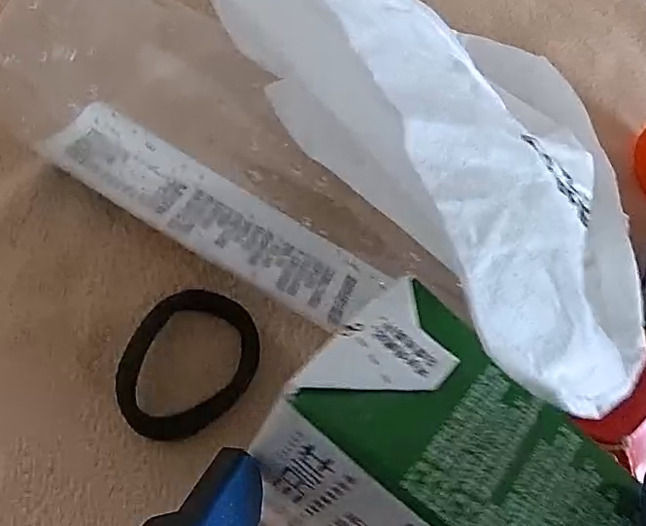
Input: I need the actual distance from the surface at column 197, row 345 to the surface at column 183, row 61, not the on-screen one. In inches, please.
Output: Approx. 3.9 inches.
Input: What's the as-the-crow-flies distance from the surface at column 424, row 353 to the surface at column 295, row 329? In inches, please.
Output: Approx. 2.7 inches.
Input: How much extra distance from the camera does the surface at column 183, row 61 have compared with the surface at column 295, row 329? In inches, please.
Output: Approx. 1.0 inches.
Input: I want to know how far the surface at column 171, row 266 is from the camera. In inches, please.
Output: Approx. 6.6 inches.
Input: Which object has the greater depth, the surface at column 424, row 353 or the surface at column 292, row 336?
Output: The surface at column 292, row 336.
Input: How far away from the viewer does the surface at column 197, row 345 sit? In inches, please.
Output: Approx. 6.4 inches.
Input: Give an estimate of the distance between the surface at column 292, row 336 and the surface at column 171, row 266. In inches, please.
Output: Approx. 1.6 inches.
